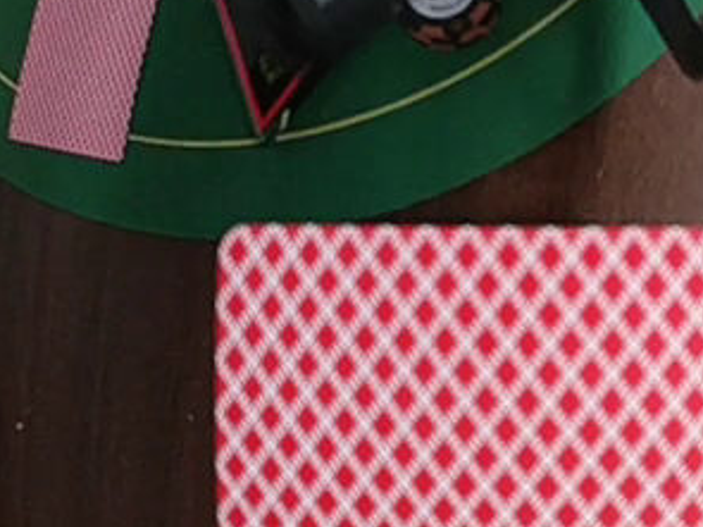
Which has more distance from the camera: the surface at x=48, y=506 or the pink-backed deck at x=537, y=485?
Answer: The surface at x=48, y=506 is the farther one.
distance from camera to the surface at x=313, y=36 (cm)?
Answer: That's 12.9 cm.
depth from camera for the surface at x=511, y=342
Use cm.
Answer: Maybe 7.3 cm.
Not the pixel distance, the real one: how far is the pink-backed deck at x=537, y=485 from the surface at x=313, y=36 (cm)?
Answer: Around 8.5 cm, point to point.
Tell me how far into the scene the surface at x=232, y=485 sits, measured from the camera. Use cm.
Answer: About 8.0 cm.
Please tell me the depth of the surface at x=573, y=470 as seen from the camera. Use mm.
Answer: About 71 mm from the camera.
